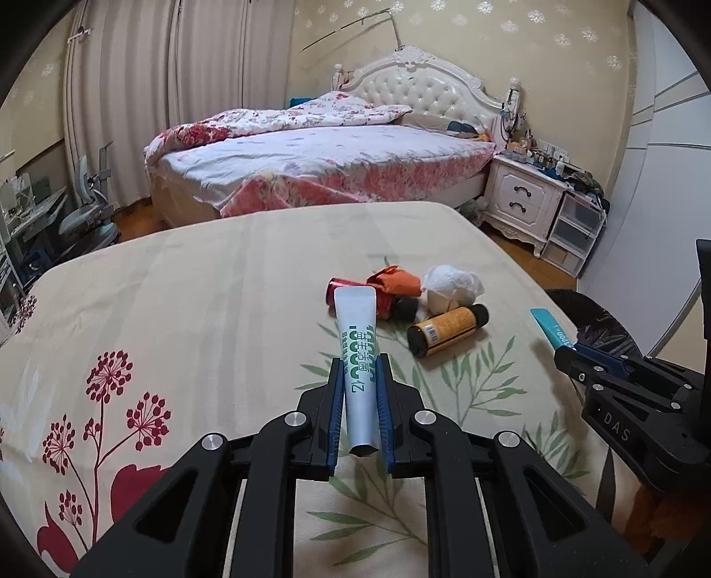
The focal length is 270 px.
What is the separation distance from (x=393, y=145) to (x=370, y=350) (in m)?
1.04

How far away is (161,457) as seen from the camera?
4.44 inches

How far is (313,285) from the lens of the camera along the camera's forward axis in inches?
9.60

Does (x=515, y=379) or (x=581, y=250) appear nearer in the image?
(x=515, y=379)

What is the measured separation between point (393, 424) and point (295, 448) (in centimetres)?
3.0

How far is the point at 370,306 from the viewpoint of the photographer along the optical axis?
0.486 feet

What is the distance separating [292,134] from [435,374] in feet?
3.90

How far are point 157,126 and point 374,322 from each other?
2.83 metres

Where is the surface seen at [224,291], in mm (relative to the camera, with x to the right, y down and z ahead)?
(-125, -7, 231)

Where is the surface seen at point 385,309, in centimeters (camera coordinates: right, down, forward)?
(2.0, 0.8, 20.5)

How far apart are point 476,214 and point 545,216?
49.3cm

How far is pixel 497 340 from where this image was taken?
20.5cm

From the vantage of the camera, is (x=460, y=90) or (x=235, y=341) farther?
(x=460, y=90)

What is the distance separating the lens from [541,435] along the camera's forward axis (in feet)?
0.46

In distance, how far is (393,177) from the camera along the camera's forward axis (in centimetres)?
83.0

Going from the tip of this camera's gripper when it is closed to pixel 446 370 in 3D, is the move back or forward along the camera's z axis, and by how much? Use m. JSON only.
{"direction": "forward", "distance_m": 0.053}

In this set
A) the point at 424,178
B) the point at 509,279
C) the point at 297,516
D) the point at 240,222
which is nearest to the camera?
the point at 297,516

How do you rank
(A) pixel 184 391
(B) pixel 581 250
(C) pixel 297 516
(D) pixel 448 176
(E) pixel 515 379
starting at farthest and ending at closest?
(B) pixel 581 250 > (D) pixel 448 176 > (E) pixel 515 379 > (A) pixel 184 391 > (C) pixel 297 516

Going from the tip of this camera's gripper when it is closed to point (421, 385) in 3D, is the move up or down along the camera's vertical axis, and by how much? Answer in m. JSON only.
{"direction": "down", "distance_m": 0.023}

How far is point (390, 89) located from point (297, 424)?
269.4 cm

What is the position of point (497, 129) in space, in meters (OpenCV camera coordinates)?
(1.043, -1.280, 1.582)

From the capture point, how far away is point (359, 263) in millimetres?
274

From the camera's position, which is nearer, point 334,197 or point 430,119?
point 334,197

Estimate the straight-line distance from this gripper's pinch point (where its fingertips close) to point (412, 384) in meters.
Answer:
0.06

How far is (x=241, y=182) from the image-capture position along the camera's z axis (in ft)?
1.70

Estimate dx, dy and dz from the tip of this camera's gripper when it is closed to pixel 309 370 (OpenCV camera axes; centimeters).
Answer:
(-3.3, 1.4, 4.7)

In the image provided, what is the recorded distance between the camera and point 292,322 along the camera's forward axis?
0.21 m
